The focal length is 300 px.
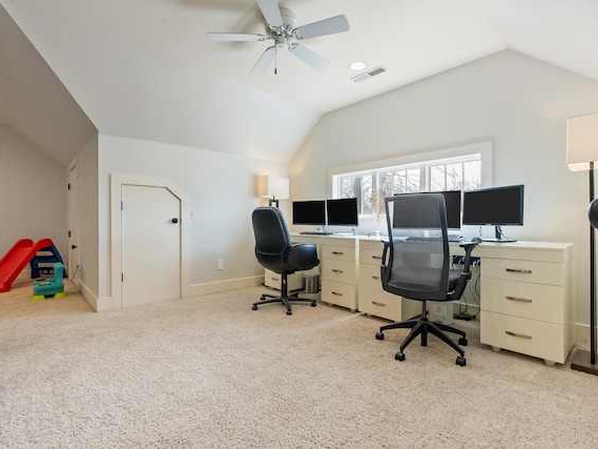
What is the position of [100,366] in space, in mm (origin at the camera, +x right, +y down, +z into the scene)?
(-1321, 946, 2019)

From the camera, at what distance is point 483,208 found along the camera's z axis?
8.35 ft

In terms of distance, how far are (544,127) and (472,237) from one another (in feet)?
3.64

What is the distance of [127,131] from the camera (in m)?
3.40

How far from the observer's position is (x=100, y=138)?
3.29 metres

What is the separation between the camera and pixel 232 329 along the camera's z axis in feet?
8.80

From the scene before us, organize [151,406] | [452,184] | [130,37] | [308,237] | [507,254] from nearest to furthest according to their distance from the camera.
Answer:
[151,406] → [507,254] → [130,37] → [452,184] → [308,237]

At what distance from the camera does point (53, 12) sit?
2.36 metres

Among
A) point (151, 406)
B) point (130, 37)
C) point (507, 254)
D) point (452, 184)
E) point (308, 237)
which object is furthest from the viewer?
point (308, 237)

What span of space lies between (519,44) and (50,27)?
3.84 metres

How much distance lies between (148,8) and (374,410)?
3.09 metres

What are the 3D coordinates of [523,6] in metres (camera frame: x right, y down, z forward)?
(1.47, -1.42, 1.93)

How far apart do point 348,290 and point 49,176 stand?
5.69 m

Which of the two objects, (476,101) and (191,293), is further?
(191,293)

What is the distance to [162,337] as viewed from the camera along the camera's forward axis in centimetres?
253

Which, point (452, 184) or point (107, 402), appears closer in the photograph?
point (107, 402)

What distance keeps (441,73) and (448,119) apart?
0.50 metres

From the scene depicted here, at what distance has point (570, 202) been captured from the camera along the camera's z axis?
7.87 ft

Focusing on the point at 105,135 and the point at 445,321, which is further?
the point at 105,135

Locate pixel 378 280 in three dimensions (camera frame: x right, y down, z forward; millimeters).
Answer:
(792, 552, 2941)

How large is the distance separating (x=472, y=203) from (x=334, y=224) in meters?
1.66

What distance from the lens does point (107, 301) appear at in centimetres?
331

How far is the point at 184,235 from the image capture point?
3847 mm
